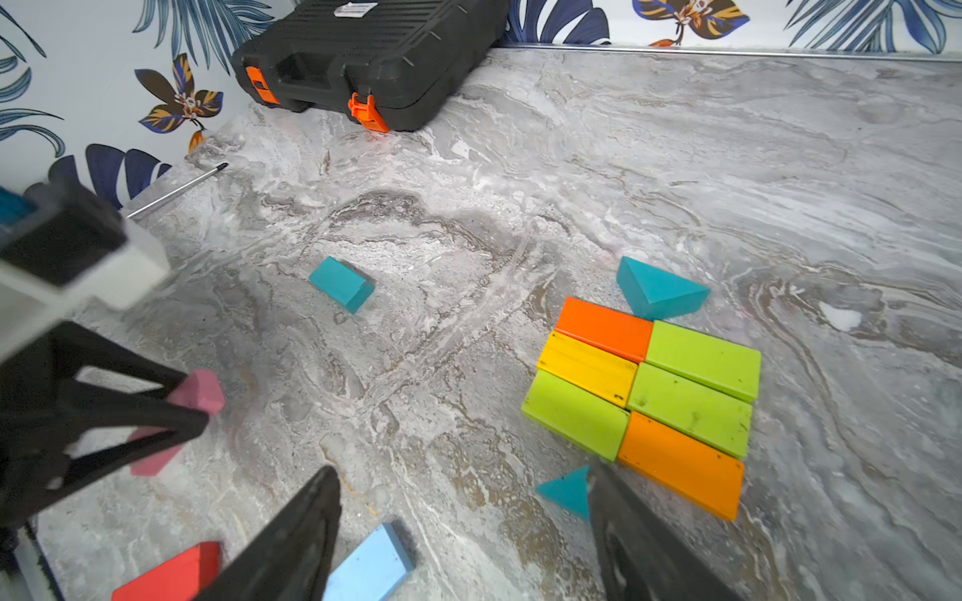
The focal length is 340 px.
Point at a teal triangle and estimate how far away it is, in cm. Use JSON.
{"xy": [656, 291], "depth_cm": 23.1}
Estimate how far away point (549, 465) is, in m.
0.21
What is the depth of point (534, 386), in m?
0.23
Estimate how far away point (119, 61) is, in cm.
50.2
